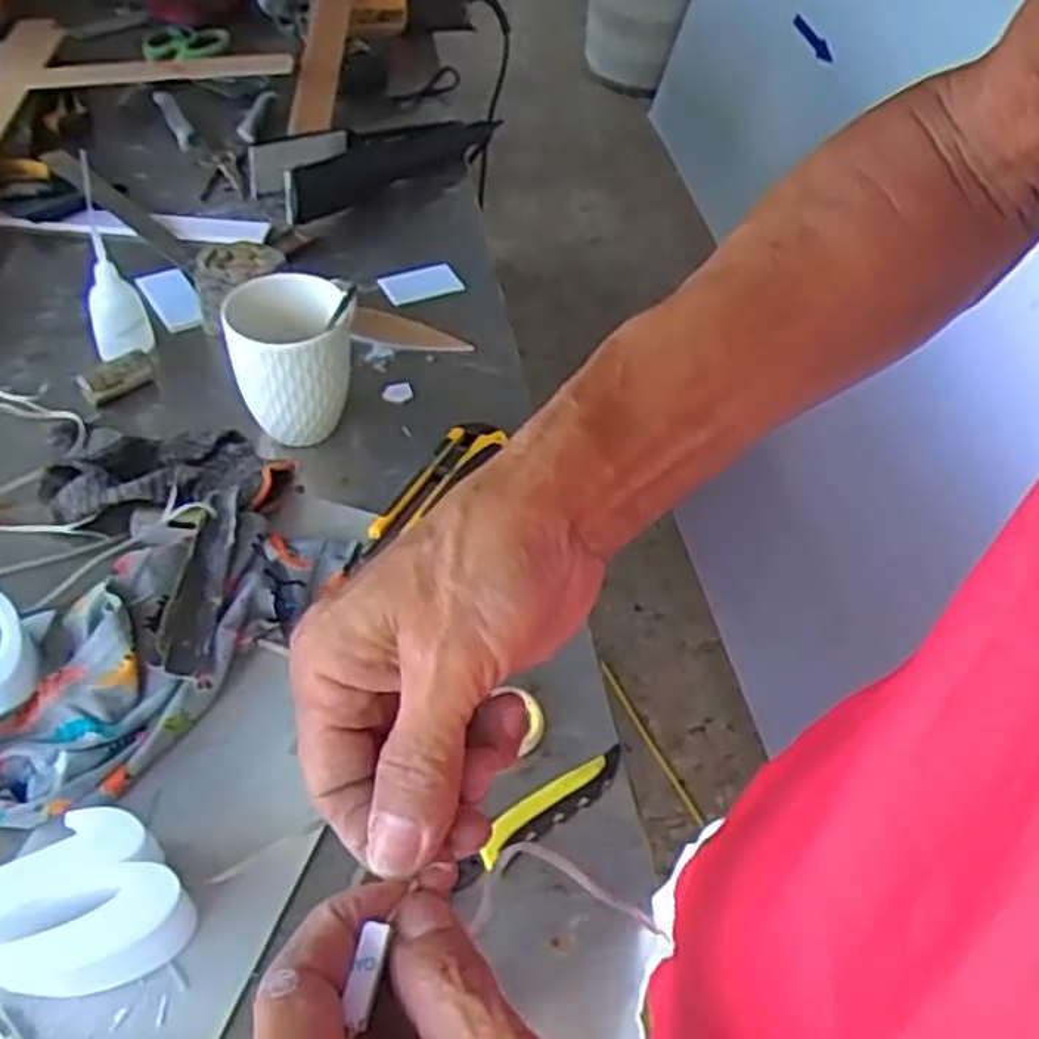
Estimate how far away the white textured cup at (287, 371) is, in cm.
69.3
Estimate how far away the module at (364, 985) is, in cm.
25.7
